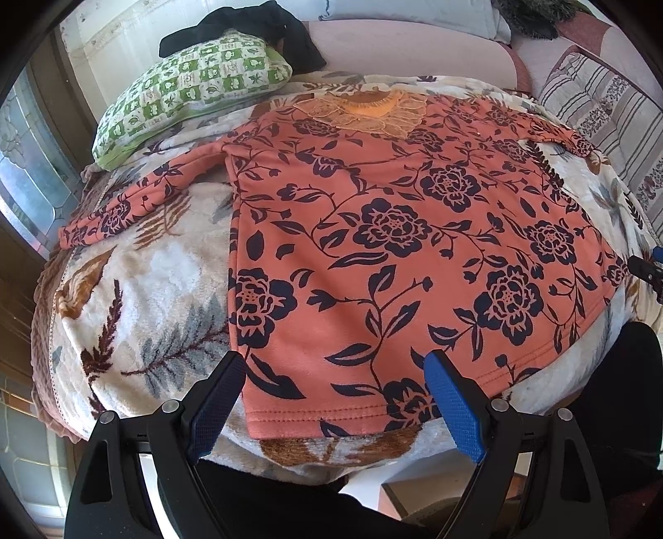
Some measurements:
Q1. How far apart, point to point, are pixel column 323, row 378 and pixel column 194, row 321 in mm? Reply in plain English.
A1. roughly 143 millimetres

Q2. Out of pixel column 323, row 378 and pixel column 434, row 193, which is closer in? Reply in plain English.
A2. Should be pixel column 323, row 378.

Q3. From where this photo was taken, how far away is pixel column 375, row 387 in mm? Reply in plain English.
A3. Roughly 176 millimetres from the viewpoint.

